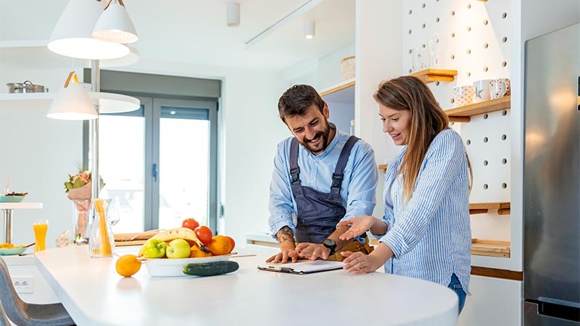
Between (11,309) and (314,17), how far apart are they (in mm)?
3324

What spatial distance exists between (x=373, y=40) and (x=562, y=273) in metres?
1.87

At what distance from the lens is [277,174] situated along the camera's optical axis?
98.3 inches

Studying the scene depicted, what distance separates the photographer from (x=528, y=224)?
2170 millimetres

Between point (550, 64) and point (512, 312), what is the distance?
957mm

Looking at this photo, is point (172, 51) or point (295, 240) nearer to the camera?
point (295, 240)

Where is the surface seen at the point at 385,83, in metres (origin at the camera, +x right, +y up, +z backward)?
(0.32, 0.26, -1.91)

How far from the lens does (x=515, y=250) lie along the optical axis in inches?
87.1

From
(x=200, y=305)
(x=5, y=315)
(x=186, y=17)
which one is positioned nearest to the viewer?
(x=200, y=305)

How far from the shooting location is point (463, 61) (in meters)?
3.06

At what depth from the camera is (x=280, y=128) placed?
6980mm

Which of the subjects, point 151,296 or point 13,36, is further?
point 13,36

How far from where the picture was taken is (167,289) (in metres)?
1.33

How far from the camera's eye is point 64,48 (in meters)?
2.55

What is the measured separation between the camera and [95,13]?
2.36 meters

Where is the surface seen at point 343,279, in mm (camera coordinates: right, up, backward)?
(133, -292, -1431)

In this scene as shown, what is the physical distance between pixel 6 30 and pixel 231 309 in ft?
16.2

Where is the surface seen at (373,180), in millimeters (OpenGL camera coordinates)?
(332, -70, -2271)

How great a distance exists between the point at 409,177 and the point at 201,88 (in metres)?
5.41

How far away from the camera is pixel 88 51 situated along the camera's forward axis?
258cm

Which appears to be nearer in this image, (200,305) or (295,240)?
(200,305)

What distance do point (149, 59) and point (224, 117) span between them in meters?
1.07

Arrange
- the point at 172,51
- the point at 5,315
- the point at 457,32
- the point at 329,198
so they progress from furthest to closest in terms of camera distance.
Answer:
the point at 172,51 > the point at 457,32 > the point at 329,198 > the point at 5,315
